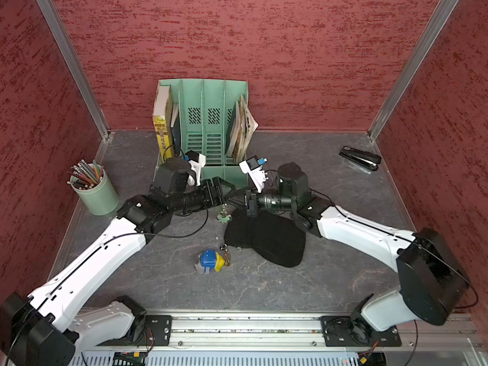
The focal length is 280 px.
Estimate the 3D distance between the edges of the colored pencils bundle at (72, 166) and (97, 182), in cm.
9.0
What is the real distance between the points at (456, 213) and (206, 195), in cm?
74.8
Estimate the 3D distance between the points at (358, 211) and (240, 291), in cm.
50.0
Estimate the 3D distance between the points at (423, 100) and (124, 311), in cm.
111.3
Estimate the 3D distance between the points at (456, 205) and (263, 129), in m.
0.726
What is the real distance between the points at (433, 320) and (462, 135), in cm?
59.2
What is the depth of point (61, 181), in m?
0.942
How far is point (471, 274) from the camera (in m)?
0.774
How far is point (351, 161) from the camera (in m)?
1.137
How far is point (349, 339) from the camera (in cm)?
74.1
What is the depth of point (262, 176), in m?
0.727
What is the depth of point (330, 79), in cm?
106.2
